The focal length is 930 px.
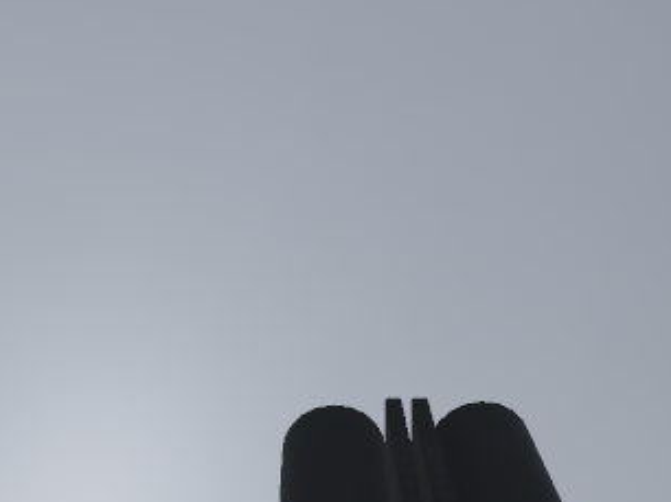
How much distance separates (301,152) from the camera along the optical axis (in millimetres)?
204

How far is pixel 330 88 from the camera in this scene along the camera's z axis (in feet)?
0.659

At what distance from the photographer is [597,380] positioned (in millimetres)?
225

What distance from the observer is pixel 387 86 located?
0.202m

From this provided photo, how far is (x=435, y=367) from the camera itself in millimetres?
221

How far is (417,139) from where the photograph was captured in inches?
8.09

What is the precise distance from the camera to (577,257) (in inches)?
8.51
